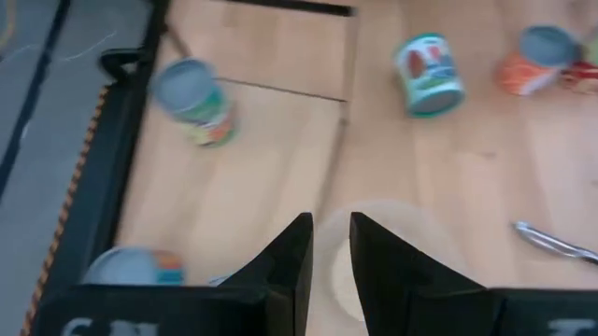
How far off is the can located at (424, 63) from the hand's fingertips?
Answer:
Something like 32.0 centimetres.
